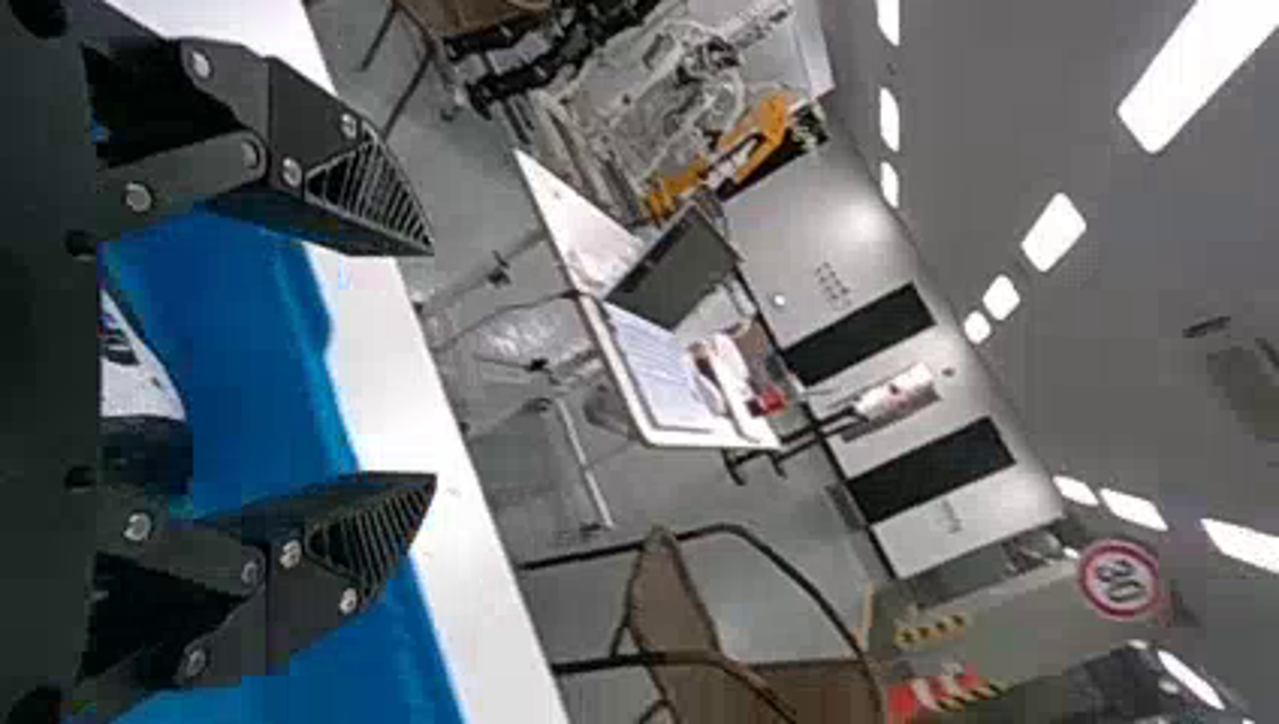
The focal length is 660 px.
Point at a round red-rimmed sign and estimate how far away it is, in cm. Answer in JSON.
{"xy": [1120, 589], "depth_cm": 391.9}
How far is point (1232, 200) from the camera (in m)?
2.86
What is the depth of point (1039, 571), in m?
7.11
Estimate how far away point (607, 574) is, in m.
2.23
